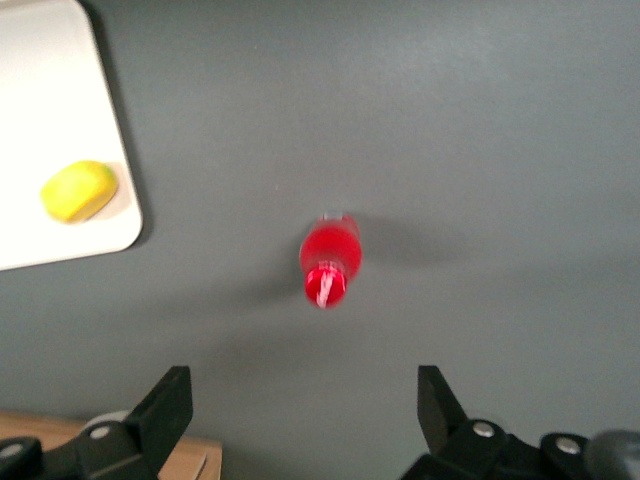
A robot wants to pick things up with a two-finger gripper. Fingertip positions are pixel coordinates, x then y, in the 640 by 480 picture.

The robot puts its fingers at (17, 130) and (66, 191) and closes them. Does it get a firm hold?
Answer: No

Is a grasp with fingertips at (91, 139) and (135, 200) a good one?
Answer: No

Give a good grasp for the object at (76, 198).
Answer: [[63, 163], [106, 218]]

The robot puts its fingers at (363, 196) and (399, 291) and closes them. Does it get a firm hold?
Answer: No

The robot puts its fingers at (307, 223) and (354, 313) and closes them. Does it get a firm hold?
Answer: Yes

